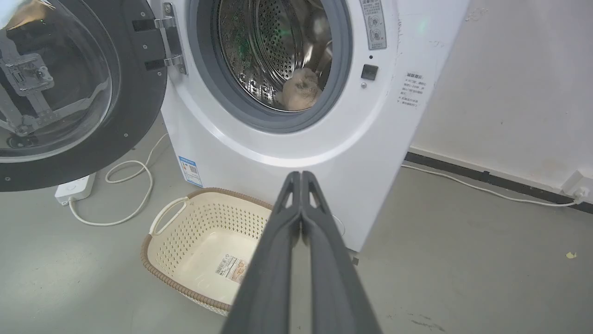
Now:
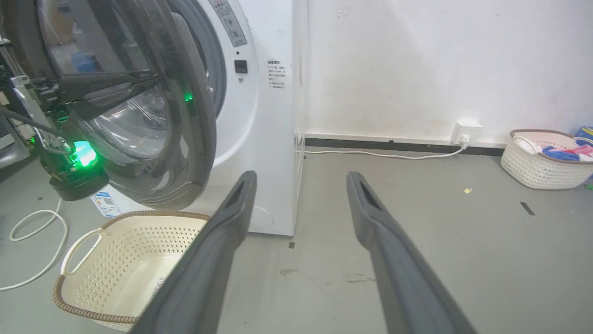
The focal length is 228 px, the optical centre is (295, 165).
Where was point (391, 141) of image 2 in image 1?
[486, 172]
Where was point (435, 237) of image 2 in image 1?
[521, 301]
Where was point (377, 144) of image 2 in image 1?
[468, 172]
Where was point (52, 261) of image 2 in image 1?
[136, 211]
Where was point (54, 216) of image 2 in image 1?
[143, 168]
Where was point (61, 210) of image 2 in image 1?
[149, 164]
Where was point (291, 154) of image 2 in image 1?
[393, 174]
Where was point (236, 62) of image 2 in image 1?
[365, 66]
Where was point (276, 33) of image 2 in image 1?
[431, 44]
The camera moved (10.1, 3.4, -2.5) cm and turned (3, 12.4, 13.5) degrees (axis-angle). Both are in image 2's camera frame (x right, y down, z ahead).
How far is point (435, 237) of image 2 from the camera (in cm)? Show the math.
In image 1: (521, 301)
Lens distortion: too large to triangulate
Depth by eye ≈ 68.1 cm
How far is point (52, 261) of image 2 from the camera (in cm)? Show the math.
In image 1: (136, 211)
Lens distortion: too large to triangulate
Depth by eye ≈ 60.4 cm
